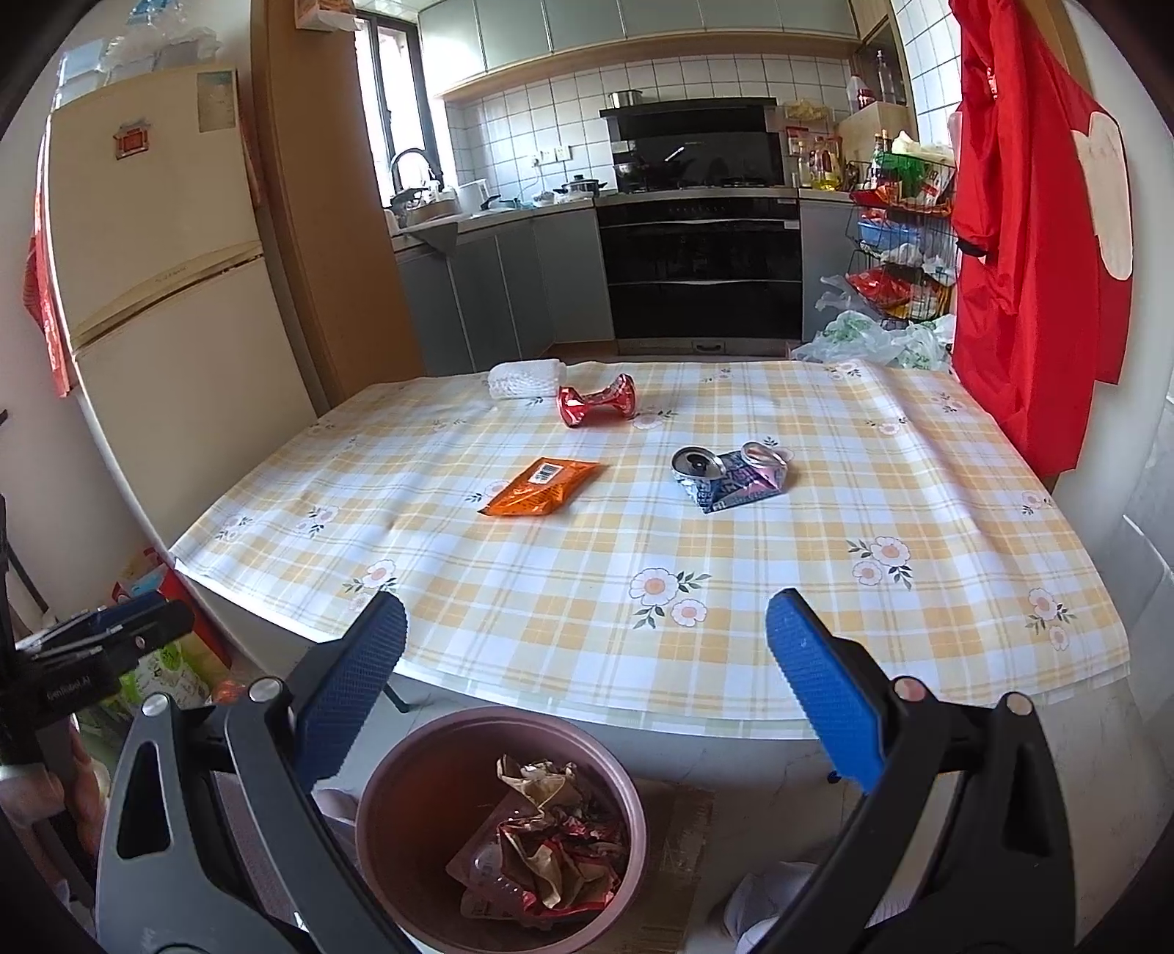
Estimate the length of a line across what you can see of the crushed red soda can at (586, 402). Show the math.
Real size ≈ 9.6 cm
Edge pixels: (559, 406), (636, 395)
Apparent size = √((636 − 559)² + (406 − 395)²) = 78 px
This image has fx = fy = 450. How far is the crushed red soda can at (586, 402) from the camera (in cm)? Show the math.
Distance from the camera = focal length × real size / apparent size = 450 × 9.6 / 78 = 55.4 cm
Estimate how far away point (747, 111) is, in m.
1.631
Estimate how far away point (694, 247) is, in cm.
177.6
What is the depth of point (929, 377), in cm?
57.9
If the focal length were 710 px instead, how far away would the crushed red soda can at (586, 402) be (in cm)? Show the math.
Distance from the camera = focal length × real size / apparent size = 710 × 9.6 / 78 = 87.4 cm
